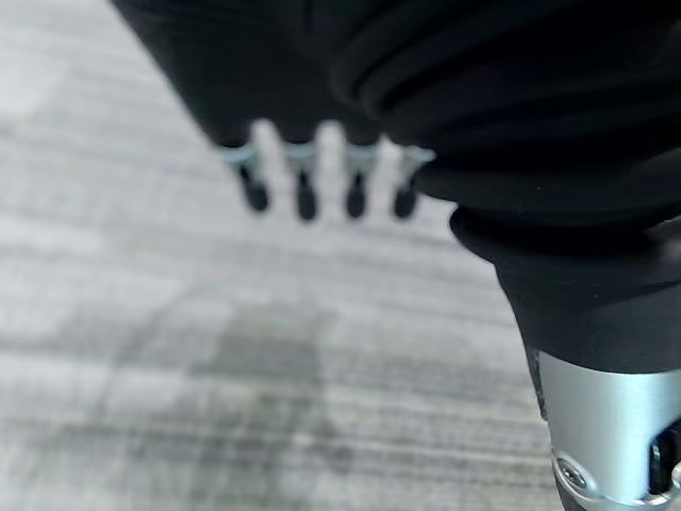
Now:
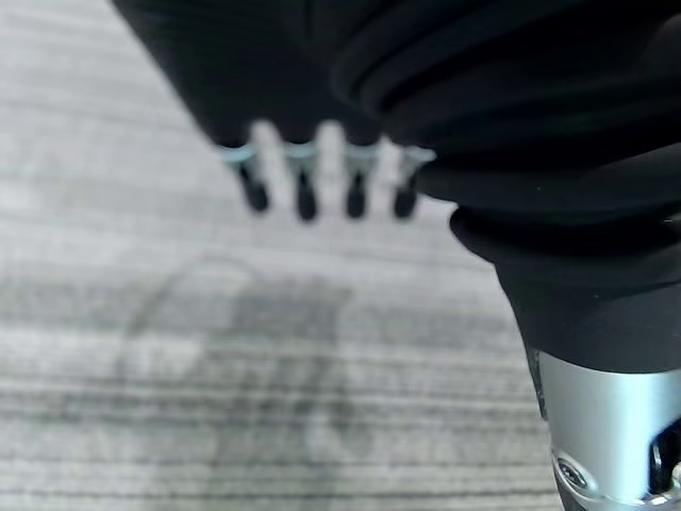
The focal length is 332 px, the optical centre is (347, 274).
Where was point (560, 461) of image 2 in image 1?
on the gripper
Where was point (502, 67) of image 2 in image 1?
on the gripper
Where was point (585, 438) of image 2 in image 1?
on the gripper
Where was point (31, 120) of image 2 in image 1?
[100, 167]
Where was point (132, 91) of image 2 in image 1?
[191, 143]
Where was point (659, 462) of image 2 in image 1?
on the gripper
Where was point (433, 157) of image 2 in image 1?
on the gripper
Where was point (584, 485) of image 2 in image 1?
on the gripper
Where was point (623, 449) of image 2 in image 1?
on the gripper
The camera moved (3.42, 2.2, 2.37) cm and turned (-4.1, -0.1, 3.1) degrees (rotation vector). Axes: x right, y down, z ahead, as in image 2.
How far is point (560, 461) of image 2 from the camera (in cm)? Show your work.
In image 1: it moves with the camera, so can't triangulate
Estimated depth: about 9.9 cm
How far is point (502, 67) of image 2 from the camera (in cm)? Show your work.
In image 1: it moves with the camera, so can't triangulate
Estimated depth: about 5.4 cm
